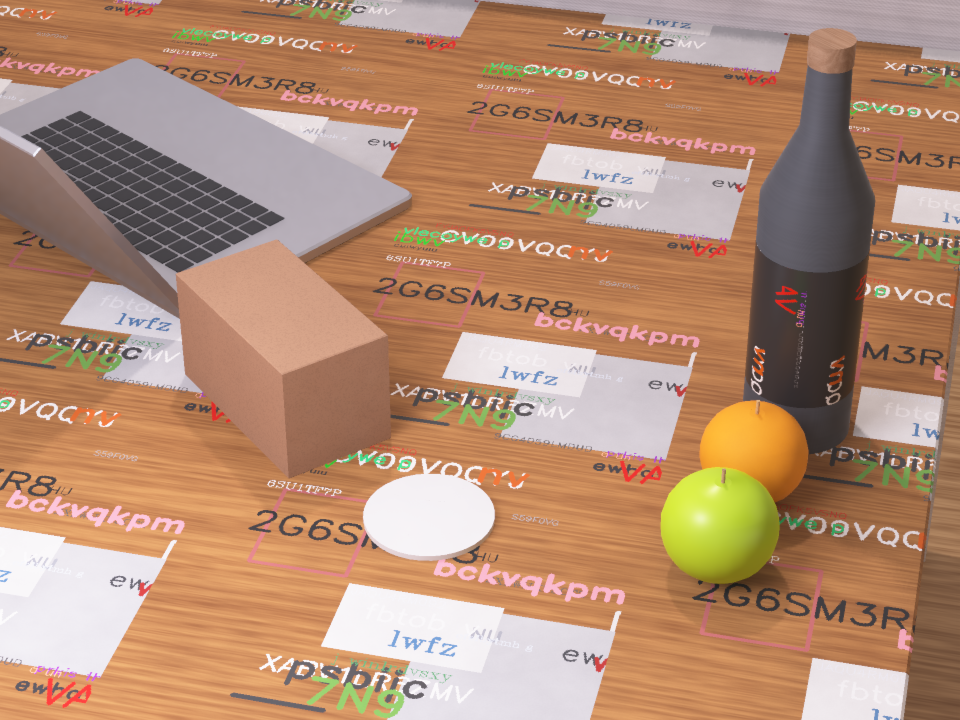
farther of the laptop at (174,180) and the coaster at (429,517) ... laptop
lens-to-box at (285,357) distance (cm) ... 149
more distant of pixel (91,123) / pixel (187,506) ... pixel (91,123)
pixel (173,117) behind pixel (300,631) (depth) (cm) ... 53
direct distance pixel (184,231)–the bottle at (813,257) (cm) ... 55
